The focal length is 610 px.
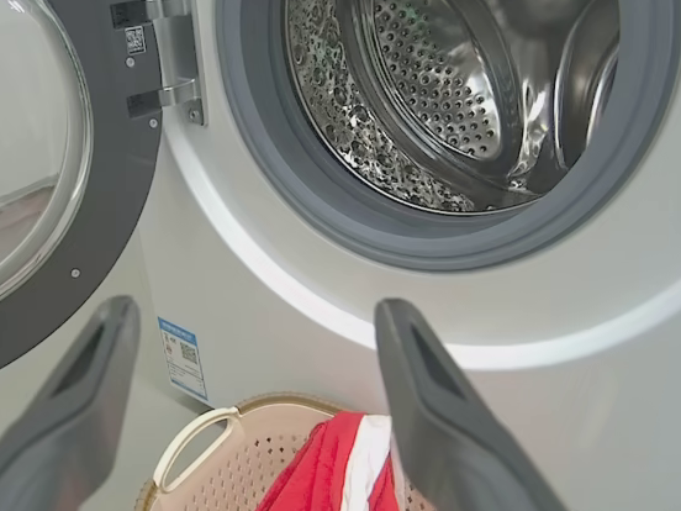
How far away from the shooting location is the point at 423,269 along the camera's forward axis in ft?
1.635

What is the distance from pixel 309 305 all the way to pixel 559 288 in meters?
0.214

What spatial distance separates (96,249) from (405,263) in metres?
0.265

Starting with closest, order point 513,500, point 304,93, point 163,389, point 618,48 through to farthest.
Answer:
point 513,500 → point 618,48 → point 304,93 → point 163,389

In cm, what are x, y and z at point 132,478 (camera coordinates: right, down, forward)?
(-24.9, 26.9, 67.9)

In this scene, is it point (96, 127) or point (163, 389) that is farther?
point (163, 389)

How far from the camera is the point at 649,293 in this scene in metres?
0.425

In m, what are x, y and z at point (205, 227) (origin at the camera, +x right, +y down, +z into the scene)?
(-0.132, -0.028, 0.583)

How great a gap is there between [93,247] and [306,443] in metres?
0.268

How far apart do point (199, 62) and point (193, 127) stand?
61 mm

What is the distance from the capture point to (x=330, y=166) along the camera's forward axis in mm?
562

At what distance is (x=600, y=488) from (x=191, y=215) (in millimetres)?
422

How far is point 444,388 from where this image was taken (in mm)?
95

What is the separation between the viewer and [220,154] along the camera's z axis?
0.562 metres

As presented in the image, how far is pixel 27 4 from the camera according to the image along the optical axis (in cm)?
38.5

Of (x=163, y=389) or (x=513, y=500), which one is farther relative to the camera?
(x=163, y=389)

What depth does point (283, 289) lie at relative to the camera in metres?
0.572

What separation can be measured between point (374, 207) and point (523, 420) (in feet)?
0.702

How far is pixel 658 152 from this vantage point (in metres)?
0.393

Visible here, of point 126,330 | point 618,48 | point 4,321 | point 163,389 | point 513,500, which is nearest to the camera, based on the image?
point 513,500

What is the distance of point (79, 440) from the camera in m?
0.076

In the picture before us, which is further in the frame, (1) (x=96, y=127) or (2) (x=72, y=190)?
(1) (x=96, y=127)

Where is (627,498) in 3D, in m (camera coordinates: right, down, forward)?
(0.215, 0.184, 0.478)
